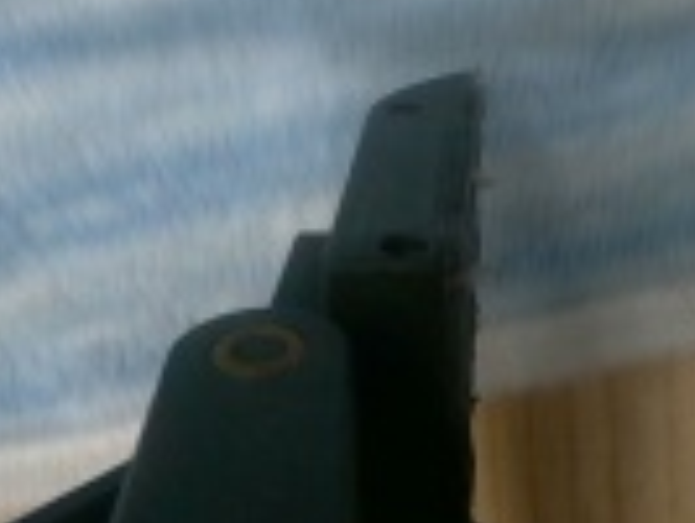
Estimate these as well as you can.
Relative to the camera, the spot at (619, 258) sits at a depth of twelve centimetres.
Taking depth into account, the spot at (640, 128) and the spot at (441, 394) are six centimetres apart.
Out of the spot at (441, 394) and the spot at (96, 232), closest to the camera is the spot at (441, 394).
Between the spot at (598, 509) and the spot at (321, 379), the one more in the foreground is the spot at (321, 379).
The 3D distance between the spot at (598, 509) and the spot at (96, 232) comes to six centimetres.
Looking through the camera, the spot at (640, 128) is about twelve centimetres away.
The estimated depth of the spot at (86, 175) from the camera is thirteen centimetres.
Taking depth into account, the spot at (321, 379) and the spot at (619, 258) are six centimetres apart.
